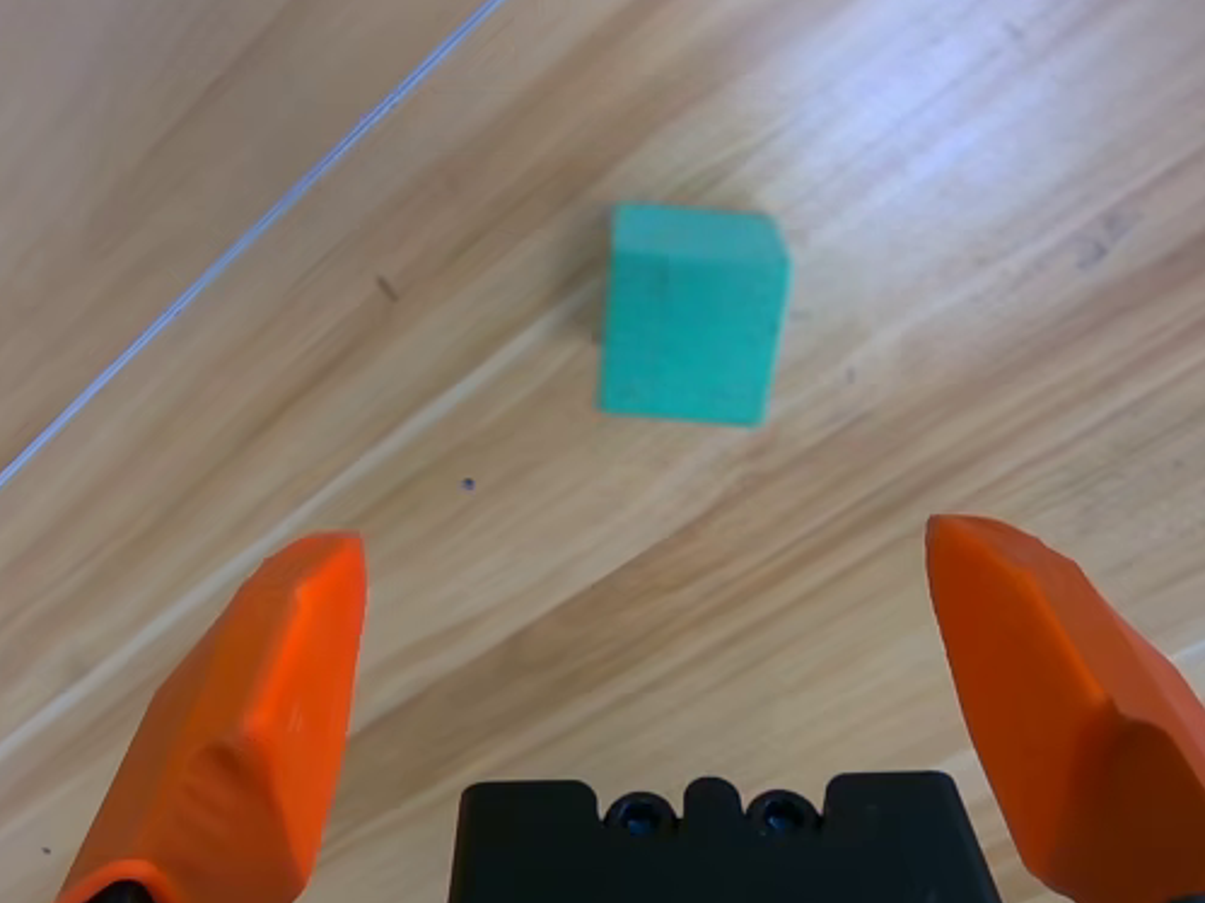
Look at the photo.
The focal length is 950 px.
<question>Width across the teal-green cube, please.</question>
<answer>Close to 0.039 m.</answer>
<question>What's the camera depth reading for the teal-green cube?</question>
<answer>Roughly 0.210 m from the viewpoint.</answer>
